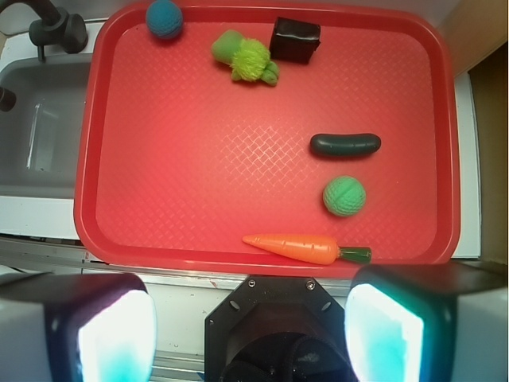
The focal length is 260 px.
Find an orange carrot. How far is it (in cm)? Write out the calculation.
Pixel: (295, 247)
Edge pixels: (254, 246), (371, 252)
Size in pixels = √((371 - 254)² + (252 - 246)²) = 117 px
True size ≈ 12.1 cm
Distance from the camera = focal length · true size / size in pixels = 260 · 12.1 / 117 = 26.9 cm
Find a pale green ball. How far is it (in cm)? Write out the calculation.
Pixel: (345, 196)
Edge pixels: (323, 196), (366, 196)
Size in pixels = 366 - 323 = 43 px
True size ≈ 4.1 cm
Distance from the camera = focal length · true size / size in pixels = 260 · 4.1 / 43 = 24.8 cm
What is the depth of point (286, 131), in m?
0.297
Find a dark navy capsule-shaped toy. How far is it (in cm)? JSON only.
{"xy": [345, 144], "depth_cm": 27.2}
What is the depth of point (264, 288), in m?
0.268
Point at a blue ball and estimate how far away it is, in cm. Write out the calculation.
Pixel: (164, 17)
Edge pixels: (145, 19), (183, 19)
Size in pixels = 183 - 145 = 38 px
True size ≈ 4.2 cm
Distance from the camera = focal length · true size / size in pixels = 260 · 4.2 / 38 = 28.7 cm
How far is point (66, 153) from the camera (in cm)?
30.7
